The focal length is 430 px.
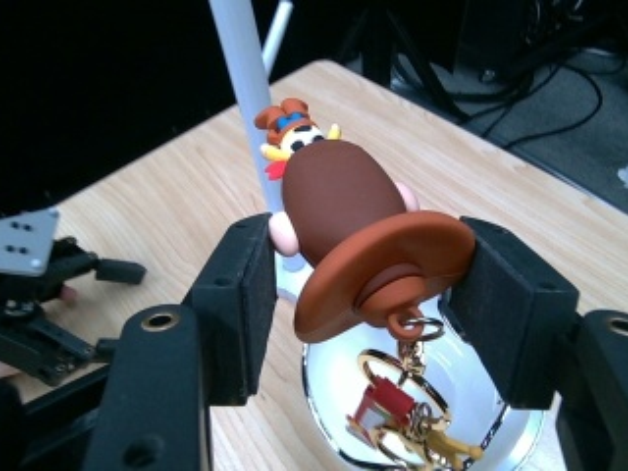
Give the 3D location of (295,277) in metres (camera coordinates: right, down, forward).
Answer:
(-0.016, 0.037, 0.373)

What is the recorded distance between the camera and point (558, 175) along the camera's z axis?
123.4 centimetres

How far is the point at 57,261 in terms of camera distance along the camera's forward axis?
357 mm

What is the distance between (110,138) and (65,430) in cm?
99.0

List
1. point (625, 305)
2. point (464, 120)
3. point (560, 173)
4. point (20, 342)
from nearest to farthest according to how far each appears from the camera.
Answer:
1. point (20, 342)
2. point (625, 305)
3. point (560, 173)
4. point (464, 120)

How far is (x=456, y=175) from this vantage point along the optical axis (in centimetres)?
44.2

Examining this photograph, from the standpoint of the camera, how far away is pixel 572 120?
137.0 centimetres

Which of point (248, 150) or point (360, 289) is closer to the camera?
point (360, 289)

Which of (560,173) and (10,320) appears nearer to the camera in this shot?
(10,320)

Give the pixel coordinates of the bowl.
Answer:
(513, 434)

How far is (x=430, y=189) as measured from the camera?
43.5 cm

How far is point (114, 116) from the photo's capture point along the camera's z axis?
3.007 ft

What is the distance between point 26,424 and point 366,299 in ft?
0.197

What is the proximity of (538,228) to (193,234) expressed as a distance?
13.22 inches

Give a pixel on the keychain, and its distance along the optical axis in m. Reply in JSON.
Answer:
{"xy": [348, 209], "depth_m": 0.095}

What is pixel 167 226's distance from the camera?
45.1cm

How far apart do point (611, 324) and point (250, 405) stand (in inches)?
11.74

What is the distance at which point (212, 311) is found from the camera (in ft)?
0.248

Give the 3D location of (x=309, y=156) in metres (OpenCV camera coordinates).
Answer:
(-0.001, -0.021, 0.113)
